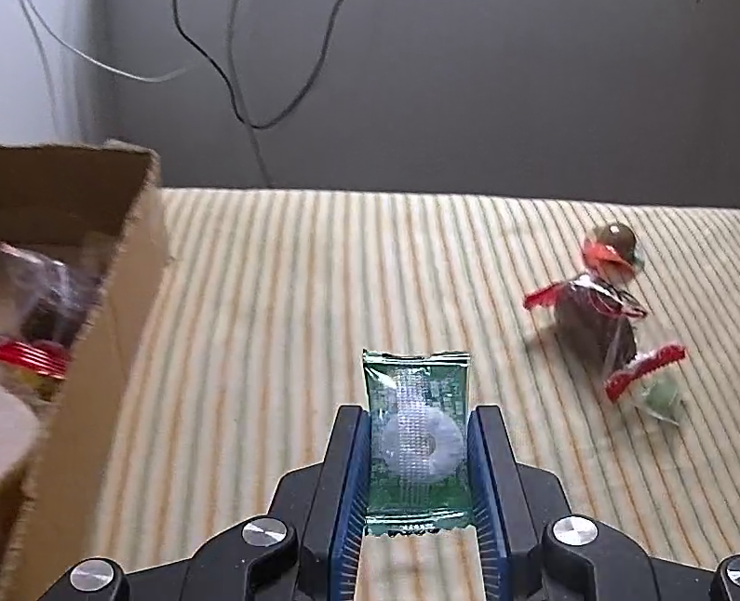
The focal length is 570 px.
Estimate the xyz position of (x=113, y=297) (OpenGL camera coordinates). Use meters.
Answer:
(-0.100, 0.000, -0.207)

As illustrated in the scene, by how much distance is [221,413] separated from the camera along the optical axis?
235 mm

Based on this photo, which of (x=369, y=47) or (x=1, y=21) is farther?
(x=369, y=47)

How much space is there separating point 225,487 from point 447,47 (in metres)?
0.559

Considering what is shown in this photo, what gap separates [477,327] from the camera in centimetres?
28.3

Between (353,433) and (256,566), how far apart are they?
0.135 ft

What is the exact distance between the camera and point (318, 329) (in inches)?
10.84

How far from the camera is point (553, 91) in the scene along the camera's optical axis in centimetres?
64.9

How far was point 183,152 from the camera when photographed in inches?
26.77

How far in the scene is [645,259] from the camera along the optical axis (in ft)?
1.093

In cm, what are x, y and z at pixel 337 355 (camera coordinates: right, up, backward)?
(-1.5, -2.6, -26.4)

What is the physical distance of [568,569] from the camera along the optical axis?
0.233 ft

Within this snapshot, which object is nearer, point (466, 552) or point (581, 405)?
point (466, 552)

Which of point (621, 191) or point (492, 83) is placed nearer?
point (492, 83)

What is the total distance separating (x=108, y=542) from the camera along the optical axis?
0.185 m

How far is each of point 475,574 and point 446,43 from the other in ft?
1.893

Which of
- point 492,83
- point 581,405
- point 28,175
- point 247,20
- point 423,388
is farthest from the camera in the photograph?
point 492,83

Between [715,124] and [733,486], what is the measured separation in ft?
2.158

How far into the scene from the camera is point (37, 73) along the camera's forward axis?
0.432m

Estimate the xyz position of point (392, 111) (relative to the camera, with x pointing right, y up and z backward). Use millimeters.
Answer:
(25, 227, -661)

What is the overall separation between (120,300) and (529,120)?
1.944 feet

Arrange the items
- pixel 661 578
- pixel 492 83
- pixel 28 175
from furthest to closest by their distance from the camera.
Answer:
1. pixel 492 83
2. pixel 28 175
3. pixel 661 578

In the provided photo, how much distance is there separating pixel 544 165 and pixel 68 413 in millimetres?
679
